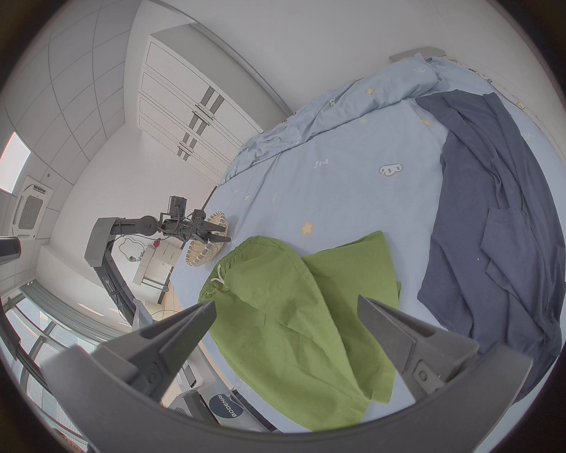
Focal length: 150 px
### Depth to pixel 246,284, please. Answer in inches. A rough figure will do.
12

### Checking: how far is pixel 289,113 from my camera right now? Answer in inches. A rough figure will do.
58

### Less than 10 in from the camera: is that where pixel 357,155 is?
No

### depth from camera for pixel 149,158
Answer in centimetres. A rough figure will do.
220

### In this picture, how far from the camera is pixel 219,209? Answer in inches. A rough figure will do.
37

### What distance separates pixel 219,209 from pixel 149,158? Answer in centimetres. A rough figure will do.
276

